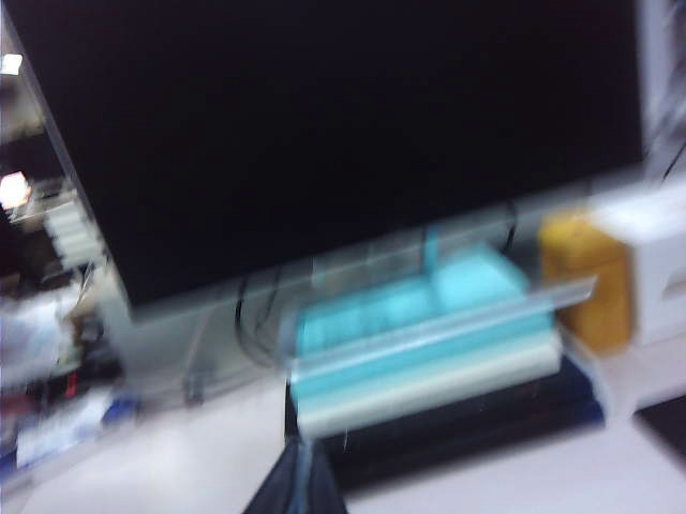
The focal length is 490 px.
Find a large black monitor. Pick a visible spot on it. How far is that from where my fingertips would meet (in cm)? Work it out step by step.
Where the fingertips would meet: at (303, 445), depth ≈ 9.6 cm
Large black monitor: at (322, 127), depth ≈ 44.3 cm
Ahead = object depth − fingertip depth = 44.3 − 9.6 = 34.7 cm
Right of the fingertips ≈ -1.6 cm
Down from the fingertips ≈ -15.3 cm
Distance = √(ahead² + right² + down²) = √(34.7² + (-1.6)² + (-15.3)²) = 38.0 cm
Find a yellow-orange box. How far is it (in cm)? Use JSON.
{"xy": [602, 302], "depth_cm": 52.3}
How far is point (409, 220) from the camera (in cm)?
48.6
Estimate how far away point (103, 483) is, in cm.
55.4
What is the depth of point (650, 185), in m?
0.571
